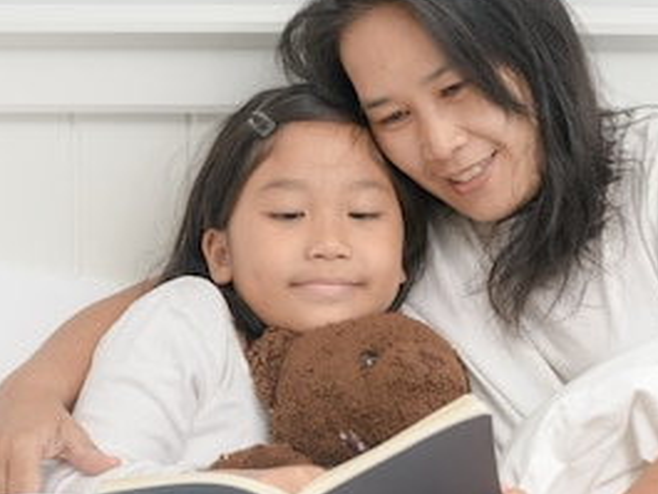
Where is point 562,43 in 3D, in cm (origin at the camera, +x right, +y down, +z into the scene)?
(20, -17, 130)

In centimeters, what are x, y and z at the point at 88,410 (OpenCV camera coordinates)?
(-20, 13, 122)

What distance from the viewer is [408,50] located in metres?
1.26

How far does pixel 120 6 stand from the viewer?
141 cm

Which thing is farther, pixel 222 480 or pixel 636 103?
pixel 636 103

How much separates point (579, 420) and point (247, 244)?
1.06ft

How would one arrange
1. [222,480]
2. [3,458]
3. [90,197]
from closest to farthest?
[222,480] < [3,458] < [90,197]

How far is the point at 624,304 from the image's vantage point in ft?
4.28

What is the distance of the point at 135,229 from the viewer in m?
1.48

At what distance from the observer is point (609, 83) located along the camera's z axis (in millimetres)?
1482

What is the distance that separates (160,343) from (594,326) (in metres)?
0.37

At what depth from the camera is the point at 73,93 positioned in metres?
1.42

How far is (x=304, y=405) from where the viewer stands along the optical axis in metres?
1.23

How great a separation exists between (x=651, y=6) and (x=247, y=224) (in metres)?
0.47

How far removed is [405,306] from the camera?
1408 mm

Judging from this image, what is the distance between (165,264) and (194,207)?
107 millimetres

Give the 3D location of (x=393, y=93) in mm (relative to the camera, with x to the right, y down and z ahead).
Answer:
(54, -129, 1272)

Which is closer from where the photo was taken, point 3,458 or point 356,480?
point 356,480

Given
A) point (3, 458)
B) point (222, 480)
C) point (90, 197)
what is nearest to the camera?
point (222, 480)

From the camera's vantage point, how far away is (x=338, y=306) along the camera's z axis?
1303 millimetres

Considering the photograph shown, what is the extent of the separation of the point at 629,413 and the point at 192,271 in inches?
16.8

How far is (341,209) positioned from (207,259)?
0.15m
